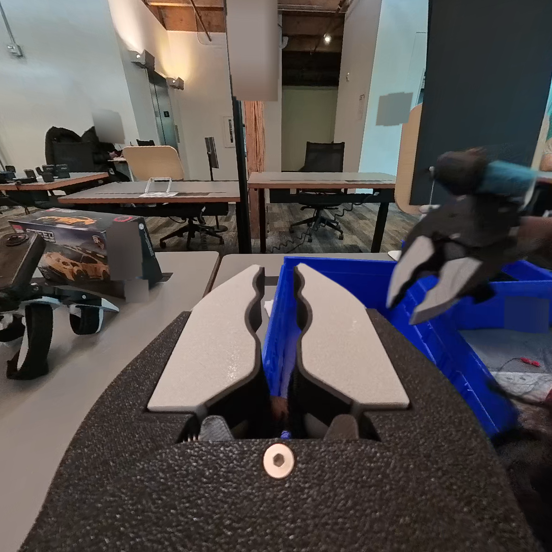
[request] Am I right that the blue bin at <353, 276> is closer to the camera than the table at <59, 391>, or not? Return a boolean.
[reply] false
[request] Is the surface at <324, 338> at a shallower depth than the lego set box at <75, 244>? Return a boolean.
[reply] true
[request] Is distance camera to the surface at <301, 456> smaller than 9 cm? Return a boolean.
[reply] true
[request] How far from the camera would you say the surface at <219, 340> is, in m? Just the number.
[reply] 0.082
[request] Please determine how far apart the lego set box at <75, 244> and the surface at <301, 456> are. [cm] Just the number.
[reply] 56.9
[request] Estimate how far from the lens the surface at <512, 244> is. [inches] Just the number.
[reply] 9.2
